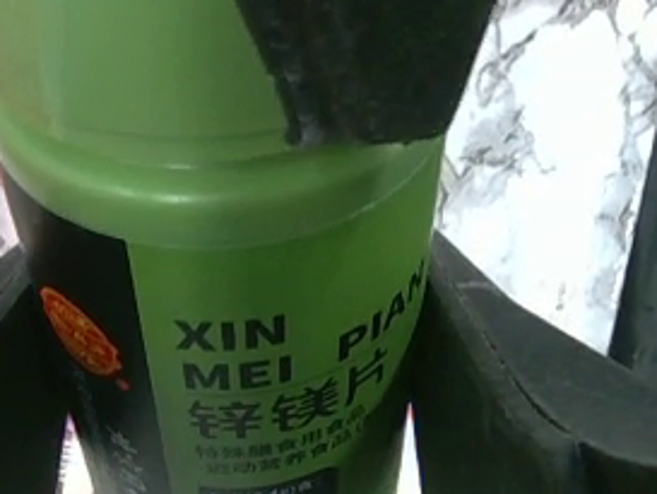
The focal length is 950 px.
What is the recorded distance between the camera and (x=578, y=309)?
31.0 cm

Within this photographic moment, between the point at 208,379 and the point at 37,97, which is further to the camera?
the point at 208,379

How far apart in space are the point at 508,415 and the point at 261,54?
3.8 centimetres

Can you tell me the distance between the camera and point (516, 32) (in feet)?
1.071

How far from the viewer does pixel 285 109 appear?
0.069 meters

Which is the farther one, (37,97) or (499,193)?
(499,193)

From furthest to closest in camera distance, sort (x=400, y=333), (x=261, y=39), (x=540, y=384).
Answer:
(x=400, y=333) → (x=540, y=384) → (x=261, y=39)

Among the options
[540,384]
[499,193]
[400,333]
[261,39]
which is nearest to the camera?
[261,39]

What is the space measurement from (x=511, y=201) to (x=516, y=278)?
25mm

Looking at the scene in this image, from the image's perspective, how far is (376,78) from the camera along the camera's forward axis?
0.066 meters

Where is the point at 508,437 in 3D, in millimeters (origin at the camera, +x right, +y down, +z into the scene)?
(15, 15, 81)

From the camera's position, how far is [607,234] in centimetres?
31.5

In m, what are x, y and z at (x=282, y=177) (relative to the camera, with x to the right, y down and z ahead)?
(-0.004, -0.006, 0.081)

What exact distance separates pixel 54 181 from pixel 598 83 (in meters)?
0.273

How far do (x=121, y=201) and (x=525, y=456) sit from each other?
0.128 feet

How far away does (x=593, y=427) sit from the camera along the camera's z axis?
7.6 centimetres

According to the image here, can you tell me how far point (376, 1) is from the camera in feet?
0.198

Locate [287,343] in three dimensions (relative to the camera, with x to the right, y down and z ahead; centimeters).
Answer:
(-0.4, 1.0, 9.8)

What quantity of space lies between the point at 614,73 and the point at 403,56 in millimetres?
279

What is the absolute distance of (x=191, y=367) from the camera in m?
0.098

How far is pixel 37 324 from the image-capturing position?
0.118 meters

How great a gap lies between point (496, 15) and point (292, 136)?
0.274 m

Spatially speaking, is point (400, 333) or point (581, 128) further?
point (581, 128)
